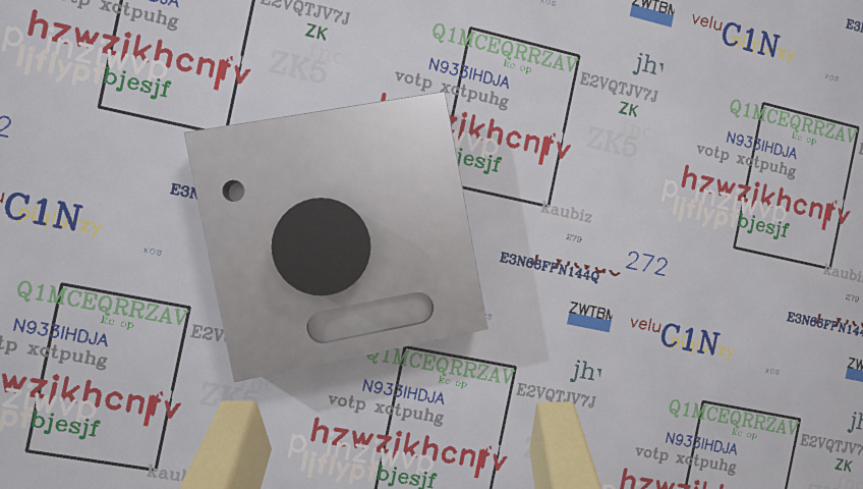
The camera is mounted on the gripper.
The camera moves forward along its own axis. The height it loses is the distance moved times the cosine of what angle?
7 degrees
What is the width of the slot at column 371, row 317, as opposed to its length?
0.6 in
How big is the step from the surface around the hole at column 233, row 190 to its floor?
0.5 in
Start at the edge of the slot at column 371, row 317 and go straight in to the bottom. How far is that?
0.2 in
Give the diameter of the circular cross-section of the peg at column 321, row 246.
1.6 in
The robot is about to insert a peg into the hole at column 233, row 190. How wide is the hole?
0.4 in
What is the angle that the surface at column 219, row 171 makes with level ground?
0 degrees
